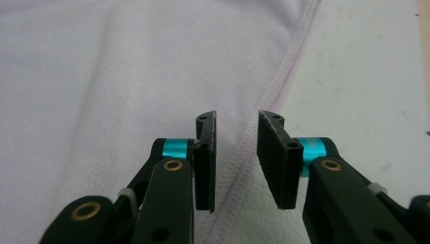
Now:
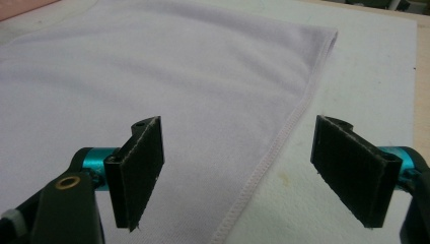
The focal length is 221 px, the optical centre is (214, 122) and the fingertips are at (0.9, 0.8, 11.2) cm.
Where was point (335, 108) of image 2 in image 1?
[332, 75]
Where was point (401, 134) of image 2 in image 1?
[413, 99]
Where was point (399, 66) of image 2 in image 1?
[399, 14]
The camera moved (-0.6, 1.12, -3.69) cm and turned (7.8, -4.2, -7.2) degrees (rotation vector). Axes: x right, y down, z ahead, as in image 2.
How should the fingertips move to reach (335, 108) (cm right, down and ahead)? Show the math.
Same point in image 1: (332, 75)
Lens distortion: small
Corrected for the turn = (332, 75) rotated by (-7.8, 4.2, 7.2) degrees = (355, 121)
Shift in x = 355 - 335 = 20 px
Pixels from centre = 355 - 214 = 141 px
Depth = (focal length × move right - pixels from centre × move ahead) / shift = (221 × (-0.6) - 141 × (-3.69)) / 20 = (-132.6 - (-520.29)) / 20 = 387.69 / 20 = 19.4 cm
Right of the camera = (x - centre x) × depth / focal length = (335 - 214) × 19.4 / 221 = 10.6 cm
Down from the camera = (y - centre y) × depth / focal length = (108 - 122) × 19.4 / 221 = -1.2 cm
From the fingertips = (right, down, depth) - fingertips = (10.6, -1.2, 19.4) - (0.9, 0.8, 11.2) = (9.7, -2.0, 8.2) cm
Between the fingers? no
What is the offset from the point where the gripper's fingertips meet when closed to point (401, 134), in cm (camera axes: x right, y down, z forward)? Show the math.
Same point in image 1: (413, 99)
Lens distortion: small
Corrected for the turn = (413, 99) rotated by (-7.8, 4.2, 7.2) degrees = (445, 157)
Shift in x = 445 - 401 = 44 px
Pixels from centre = 445 - 214 = 231 px
Depth = (focal length × move right - pixels from centre × move ahead) / shift = (221 × (-0.6) - 231 × (-3.69)) / 44 = (-132.6 - (-852.39)) / 44 = 719.79 / 44 = 16.4 cm
Right of the camera ≈ 14.1 cm
Down from the camera ≈ 0.9 cm
From the fingertips = (right, down, depth) - fingertips = (14.1, 0.9, 16.4) - (0.9, 0.8, 11.2) = (13.2, 0.1, 5.2) cm
Between the fingers? no
